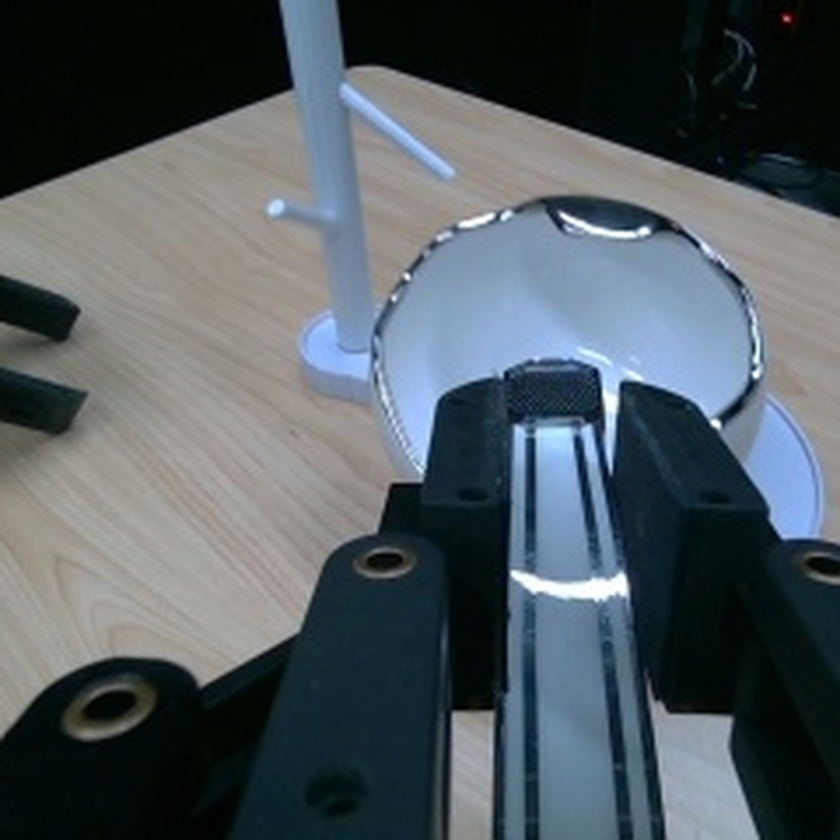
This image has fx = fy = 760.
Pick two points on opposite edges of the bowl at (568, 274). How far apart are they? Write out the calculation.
True size: about 12.7 cm
Edge pixels: (373, 344), (757, 319)
Size in pixels = sqrt((757 - 373)^2 + (344 - 319)^2) = 385 px
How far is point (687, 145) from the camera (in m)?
1.73
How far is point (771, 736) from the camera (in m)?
0.07
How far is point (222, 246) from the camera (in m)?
0.47
